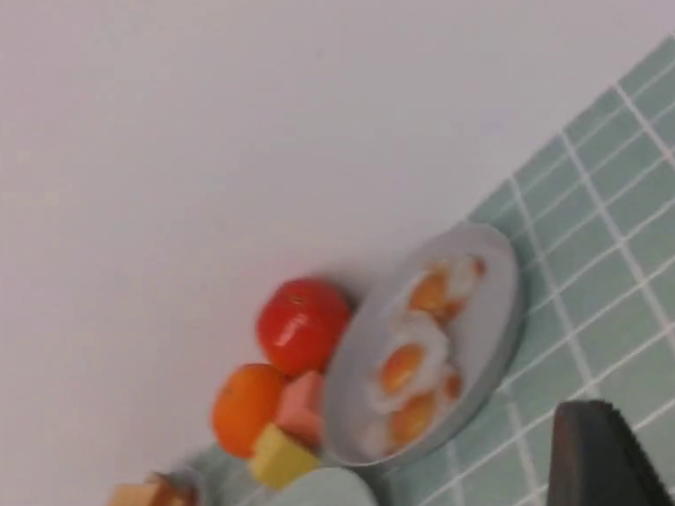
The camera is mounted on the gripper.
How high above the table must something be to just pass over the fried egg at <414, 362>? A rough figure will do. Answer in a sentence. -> It reaches 0.02 metres.
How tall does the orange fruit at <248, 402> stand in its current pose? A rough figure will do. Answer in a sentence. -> Its top is 0.07 metres up.
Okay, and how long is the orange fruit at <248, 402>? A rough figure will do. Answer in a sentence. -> It measures roughly 0.07 metres.
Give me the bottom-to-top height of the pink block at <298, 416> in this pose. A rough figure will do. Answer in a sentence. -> It's 0.04 metres tall.
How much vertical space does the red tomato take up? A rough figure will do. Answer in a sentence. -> It stands 0.08 metres high.
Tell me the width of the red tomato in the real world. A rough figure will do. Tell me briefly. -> Looks like 0.06 metres.
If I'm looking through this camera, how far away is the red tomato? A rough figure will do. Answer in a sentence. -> Its depth is about 0.60 metres.
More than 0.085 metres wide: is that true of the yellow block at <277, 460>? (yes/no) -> no
